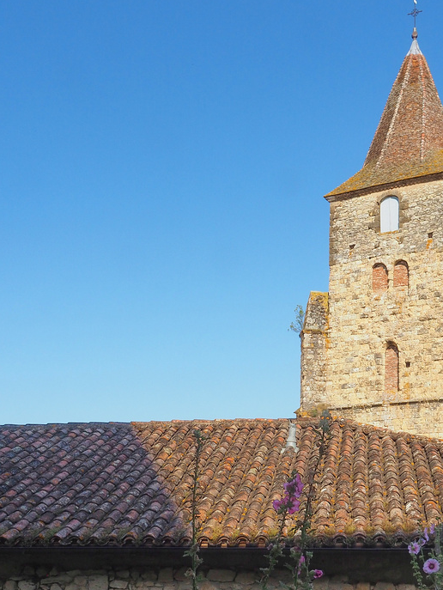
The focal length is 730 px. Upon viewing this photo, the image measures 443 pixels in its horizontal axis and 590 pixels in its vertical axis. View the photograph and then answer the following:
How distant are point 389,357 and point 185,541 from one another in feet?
57.1

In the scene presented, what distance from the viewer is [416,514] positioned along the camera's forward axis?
10.2 m

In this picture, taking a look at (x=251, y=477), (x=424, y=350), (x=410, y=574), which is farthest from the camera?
(x=424, y=350)

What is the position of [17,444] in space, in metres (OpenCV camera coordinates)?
(-4.04, 2.97, 14.40)

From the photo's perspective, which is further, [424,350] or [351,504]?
[424,350]

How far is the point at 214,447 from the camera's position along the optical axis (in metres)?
13.9

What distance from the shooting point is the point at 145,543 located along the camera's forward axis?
9.81 meters

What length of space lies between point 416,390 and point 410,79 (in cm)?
1291

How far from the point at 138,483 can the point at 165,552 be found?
2.32 meters

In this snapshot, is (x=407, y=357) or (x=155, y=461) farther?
(x=407, y=357)

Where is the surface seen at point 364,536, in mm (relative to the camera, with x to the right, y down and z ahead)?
(1939, 3270, 9583)

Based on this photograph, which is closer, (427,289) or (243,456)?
(243,456)

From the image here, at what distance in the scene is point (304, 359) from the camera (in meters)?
26.5

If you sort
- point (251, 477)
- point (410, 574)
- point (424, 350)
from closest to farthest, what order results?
1. point (410, 574)
2. point (251, 477)
3. point (424, 350)

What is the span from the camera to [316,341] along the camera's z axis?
87.1ft

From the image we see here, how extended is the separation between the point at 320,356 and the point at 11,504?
16.7 meters

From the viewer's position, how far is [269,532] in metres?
9.93

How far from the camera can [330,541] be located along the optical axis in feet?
31.7

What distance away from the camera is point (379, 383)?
25.4 metres

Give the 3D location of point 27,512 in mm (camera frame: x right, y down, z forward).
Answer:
(-2978, 3344, 11076)

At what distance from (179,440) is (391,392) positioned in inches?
509

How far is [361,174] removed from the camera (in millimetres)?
28391

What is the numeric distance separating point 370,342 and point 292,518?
22704mm
